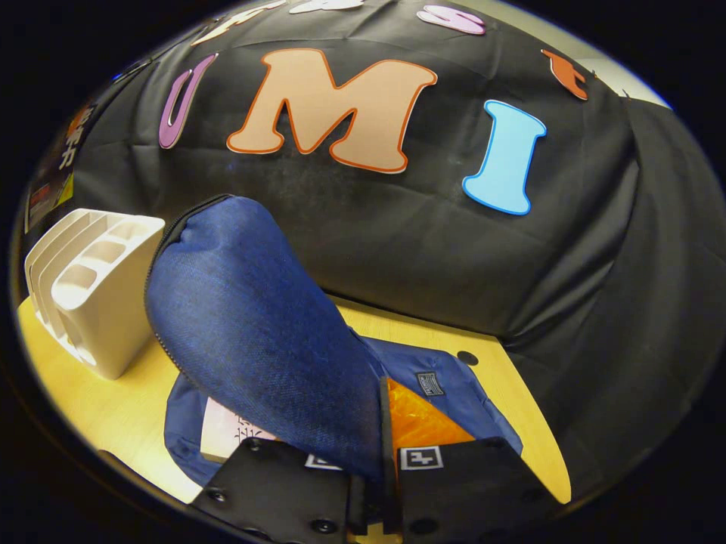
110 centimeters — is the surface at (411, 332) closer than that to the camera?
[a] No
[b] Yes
[b] Yes
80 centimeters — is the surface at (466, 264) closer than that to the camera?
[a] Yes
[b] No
[a] Yes
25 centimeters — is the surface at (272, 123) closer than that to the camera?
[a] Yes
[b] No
[b] No
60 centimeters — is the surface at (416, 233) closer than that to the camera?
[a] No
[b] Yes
[b] Yes
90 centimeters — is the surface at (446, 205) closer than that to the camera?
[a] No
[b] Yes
[b] Yes
